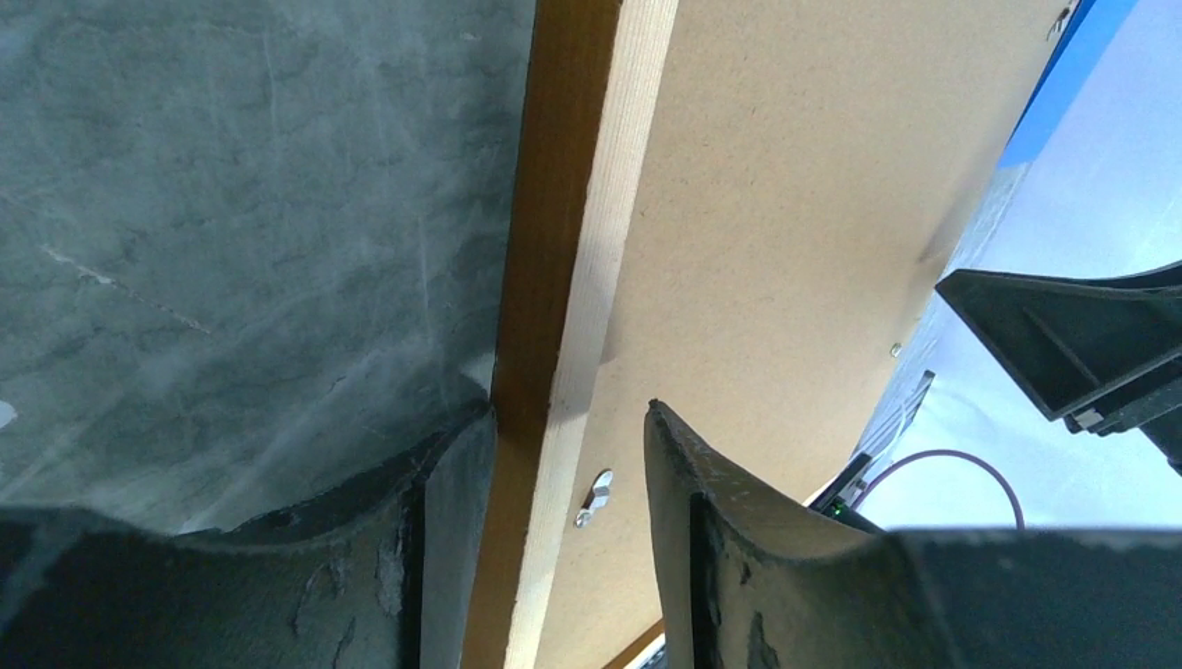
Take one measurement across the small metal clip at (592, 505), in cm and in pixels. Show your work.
Actual size ≈ 2.1 cm
Edges: (583, 525), (611, 469)
Size in pixels = sqrt((611 - 583)^2 + (525 - 469)^2) = 63 px
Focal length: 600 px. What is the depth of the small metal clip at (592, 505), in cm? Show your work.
Distance from the camera = focal length * actual size / size in pixels = 600 * 2.1 / 63 = 20.0 cm
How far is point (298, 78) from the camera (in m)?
0.086
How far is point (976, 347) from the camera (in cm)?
69.3
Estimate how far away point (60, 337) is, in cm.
8.1
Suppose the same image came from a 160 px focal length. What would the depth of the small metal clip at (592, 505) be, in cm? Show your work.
Distance from the camera = focal length * actual size / size in pixels = 160 * 2.1 / 63 = 5.3 cm
